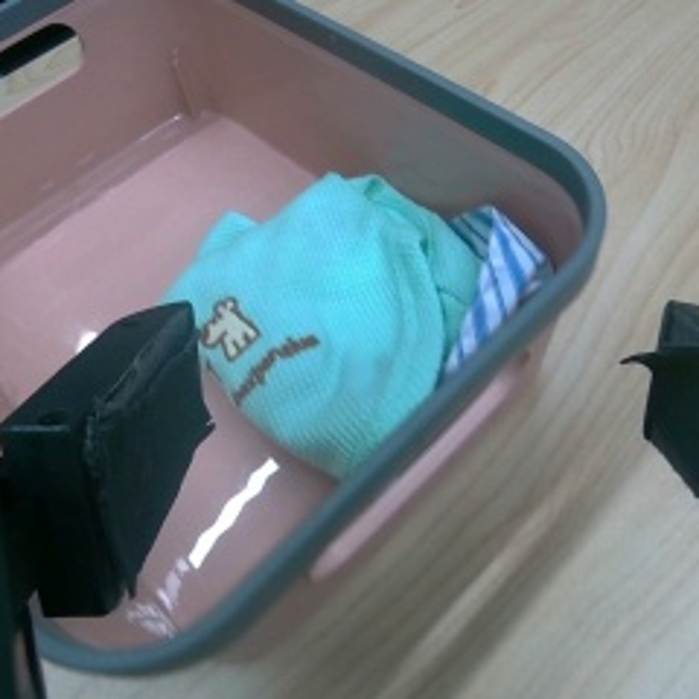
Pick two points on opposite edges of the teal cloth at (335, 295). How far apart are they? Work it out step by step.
Physical span ≈ 10.4 cm
Opposite edges: (235, 401), (420, 207)
Apparent span = sqrt((420 - 235)^2 + (401 - 207)^2) = 268 px
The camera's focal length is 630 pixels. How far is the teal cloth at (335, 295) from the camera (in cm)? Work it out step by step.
Distance = focal length * physical span / apparent span = 630 * 10.4 / 268 = 24.4 cm
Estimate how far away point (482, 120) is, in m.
0.209
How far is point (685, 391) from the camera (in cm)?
9.4
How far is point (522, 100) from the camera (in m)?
0.339
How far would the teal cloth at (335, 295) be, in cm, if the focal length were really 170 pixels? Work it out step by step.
Distance = focal length * physical span / apparent span = 170 * 10.4 / 268 = 6.6 cm
